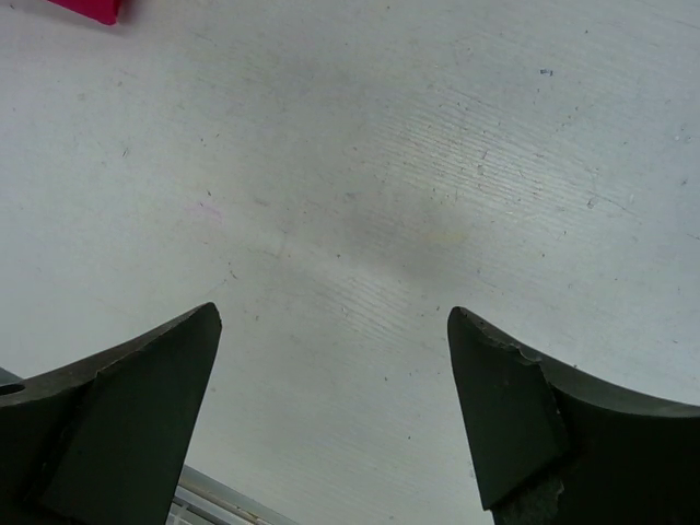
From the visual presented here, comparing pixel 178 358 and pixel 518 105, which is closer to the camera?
pixel 178 358

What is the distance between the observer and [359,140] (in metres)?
0.26

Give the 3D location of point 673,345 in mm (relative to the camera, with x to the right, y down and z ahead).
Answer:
(188, 44, 247)

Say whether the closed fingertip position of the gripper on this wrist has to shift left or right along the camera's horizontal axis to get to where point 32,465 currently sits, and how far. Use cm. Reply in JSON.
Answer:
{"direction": "left", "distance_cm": 4.1}

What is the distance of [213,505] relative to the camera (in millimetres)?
330

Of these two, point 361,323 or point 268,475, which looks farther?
point 268,475

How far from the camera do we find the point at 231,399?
0.31 m

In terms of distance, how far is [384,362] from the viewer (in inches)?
11.05

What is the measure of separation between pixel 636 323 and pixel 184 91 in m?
0.31

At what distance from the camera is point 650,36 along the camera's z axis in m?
0.22

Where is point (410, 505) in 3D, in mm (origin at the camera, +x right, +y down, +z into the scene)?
(42, 163, 293)

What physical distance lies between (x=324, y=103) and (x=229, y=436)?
0.24m

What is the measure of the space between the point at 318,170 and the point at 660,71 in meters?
0.20

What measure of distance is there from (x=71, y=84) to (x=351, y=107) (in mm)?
197

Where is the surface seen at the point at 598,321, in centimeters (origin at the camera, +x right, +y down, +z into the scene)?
(14.8, 3.1, 25.2)

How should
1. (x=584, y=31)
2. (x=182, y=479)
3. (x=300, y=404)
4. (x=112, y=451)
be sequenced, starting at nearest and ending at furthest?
1. (x=112, y=451)
2. (x=584, y=31)
3. (x=300, y=404)
4. (x=182, y=479)

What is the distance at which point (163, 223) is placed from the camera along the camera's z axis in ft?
0.96

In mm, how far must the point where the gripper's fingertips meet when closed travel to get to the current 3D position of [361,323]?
132

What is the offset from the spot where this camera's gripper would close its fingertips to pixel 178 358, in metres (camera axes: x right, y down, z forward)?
(-0.040, 0.007, -0.035)

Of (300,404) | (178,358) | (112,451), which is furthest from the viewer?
(300,404)

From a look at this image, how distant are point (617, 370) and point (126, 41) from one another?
373 mm

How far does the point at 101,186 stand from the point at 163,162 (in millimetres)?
53

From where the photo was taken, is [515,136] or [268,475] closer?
[515,136]

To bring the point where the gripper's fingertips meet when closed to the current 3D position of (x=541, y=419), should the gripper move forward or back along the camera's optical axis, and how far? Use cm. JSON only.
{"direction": "back", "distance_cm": 7.2}

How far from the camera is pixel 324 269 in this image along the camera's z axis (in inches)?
10.94

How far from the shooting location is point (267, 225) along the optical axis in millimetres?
280

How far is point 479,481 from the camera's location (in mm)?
115
